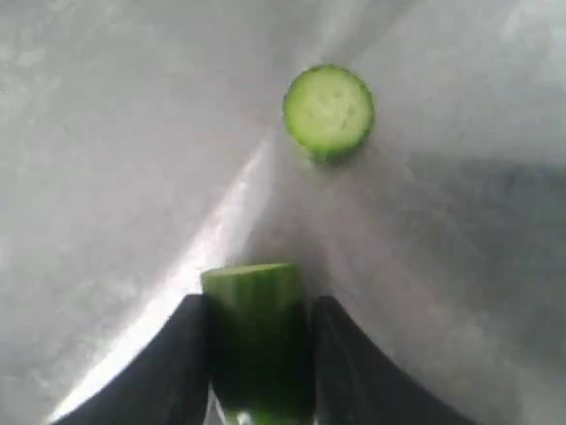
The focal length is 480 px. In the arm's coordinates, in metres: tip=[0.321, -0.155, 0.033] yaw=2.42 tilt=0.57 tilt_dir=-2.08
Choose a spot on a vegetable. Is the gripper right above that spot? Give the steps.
Vegetable: pixel (256, 323)
Spot straight below the gripper: (261, 331)
Error right in the image ≈ -0.001 m
Error up in the image ≈ 0.002 m
Image right, in the arm's axes = (cos(yaw), sin(yaw)) = (cos(2.42), sin(2.42)) = (-0.751, 0.661)
Image up, in the arm's axes = (-sin(yaw), cos(yaw)) = (-0.661, -0.751)
Move = error right × image right + error up × image up = -0.001 × (-0.751, 0.661) + 0.002 × (-0.661, -0.751) = (-0.001, -0.002) m
New position = tip + move = (0.321, -0.155) + (-0.001, -0.002) = (0.320, -0.157) m
Length of the move = √((-0.001)² + (-0.002)²) = 0.002 m
Lined up (within 0.02 m)? 0.002 < 0.02, so yes
